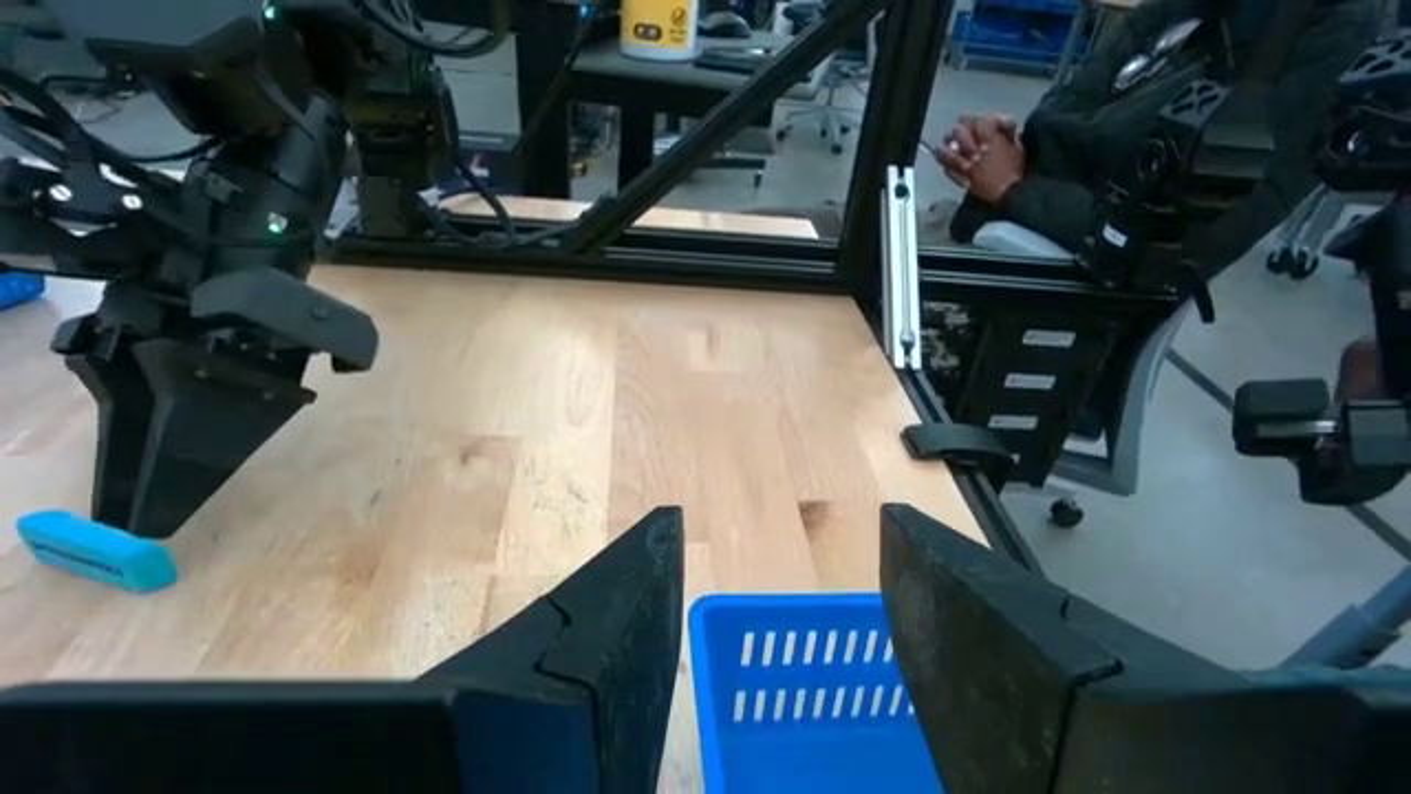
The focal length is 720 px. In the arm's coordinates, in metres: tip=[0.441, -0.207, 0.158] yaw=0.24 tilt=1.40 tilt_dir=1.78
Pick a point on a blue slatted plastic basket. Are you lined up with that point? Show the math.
Blue slatted plastic basket: at (805, 715)
Where the gripper would land if lowered vertically: below the image
Offset right in the image ≈ 0.042 m
Offset up in the image ≈ 0.073 m
Image right, in the arm's axes = (cos(yaw), sin(yaw)) = (cos(0.24), sin(0.24)) = (0.971, 0.238)
Image up, in the arm's axes = (-sin(yaw), cos(yaw)) = (-0.238, 0.971)
Move = offset right × image right + offset up × image up = 0.042 × (0.971, 0.238) + 0.073 × (-0.238, 0.971) = (0.023, 0.081) m
Target = tip + move = (0.441, -0.207) + (0.023, 0.081) = (0.464, -0.126) m
Length of the move = √(0.023² + 0.081²) = 0.084 m
Lined up (within 0.02 m)? 0.084 ≥ 0.02, so no
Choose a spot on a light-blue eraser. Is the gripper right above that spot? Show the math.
Light-blue eraser: at (76, 543)
Where the gripper would land if lowered vertically: below the image
Offset right in the image ≈ -0.222 m
Offset up in the image ≈ 0.108 m
Image right, in the arm's axes = (cos(yaw), sin(yaw)) = (cos(0.24), sin(0.24)) = (0.971, 0.238)
Image up, in the arm's axes = (-sin(yaw), cos(yaw)) = (-0.238, 0.971)
Move = offset right × image right + offset up × image up = -0.222 × (0.971, 0.238) + 0.108 × (-0.238, 0.971) = (-0.241, 0.052) m
Target = tip + move = (0.441, -0.207) + (-0.241, 0.052) = (0.200, -0.155) m
Length of the move = √((-0.241)² + 0.052²) = 0.247 m
Lined up (within 0.02 m)? 0.247 ≥ 0.02, so no
